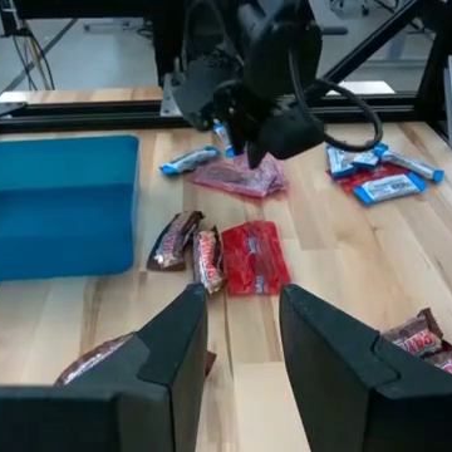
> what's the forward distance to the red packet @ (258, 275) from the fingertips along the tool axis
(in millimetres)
roughly 271 millimetres
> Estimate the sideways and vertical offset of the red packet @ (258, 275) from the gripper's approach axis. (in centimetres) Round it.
4 centimetres to the right, 13 centimetres down
